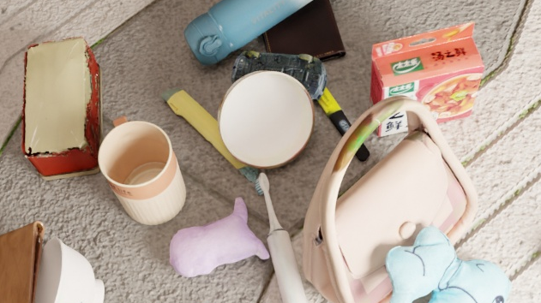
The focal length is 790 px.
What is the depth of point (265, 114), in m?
0.90
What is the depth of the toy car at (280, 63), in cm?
96.8
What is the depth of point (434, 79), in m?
0.86
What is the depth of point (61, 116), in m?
0.94
